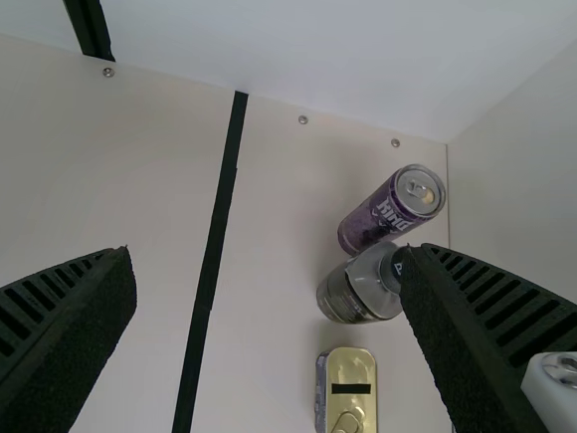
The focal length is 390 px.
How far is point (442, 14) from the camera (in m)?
0.393
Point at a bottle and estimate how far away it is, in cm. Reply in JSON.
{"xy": [346, 294], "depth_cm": 37.5}
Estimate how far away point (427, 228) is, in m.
0.538
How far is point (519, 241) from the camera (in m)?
0.425
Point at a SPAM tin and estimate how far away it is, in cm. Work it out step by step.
Location: (350, 397)
Opposite edges: (316, 400), (377, 400)
Apparent size = 377 - 316 = 61 px
True size: about 6.3 cm
Depth = focal length * true size / apparent size = 390 * 6.3 / 61 = 40.3 cm
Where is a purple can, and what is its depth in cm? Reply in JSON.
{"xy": [381, 217], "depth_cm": 39.1}
